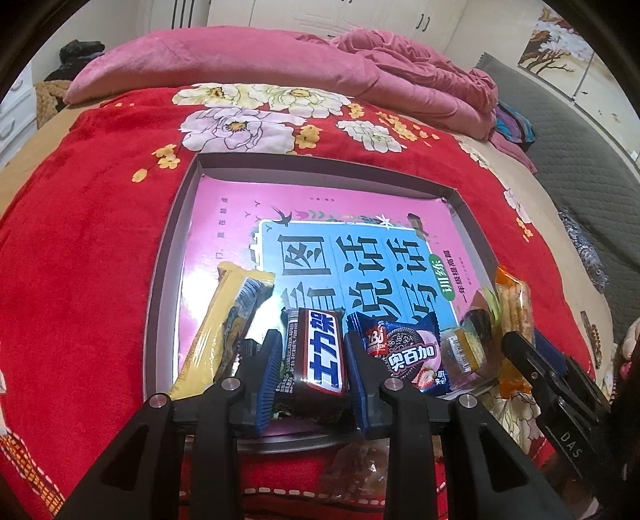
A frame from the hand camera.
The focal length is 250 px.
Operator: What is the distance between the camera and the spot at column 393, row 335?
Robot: 146 mm
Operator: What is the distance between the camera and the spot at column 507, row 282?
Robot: 148 mm
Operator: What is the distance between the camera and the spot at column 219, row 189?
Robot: 201 mm
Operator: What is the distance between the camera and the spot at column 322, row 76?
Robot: 398 mm
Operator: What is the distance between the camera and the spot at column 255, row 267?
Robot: 176 mm
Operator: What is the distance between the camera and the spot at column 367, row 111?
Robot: 356 mm
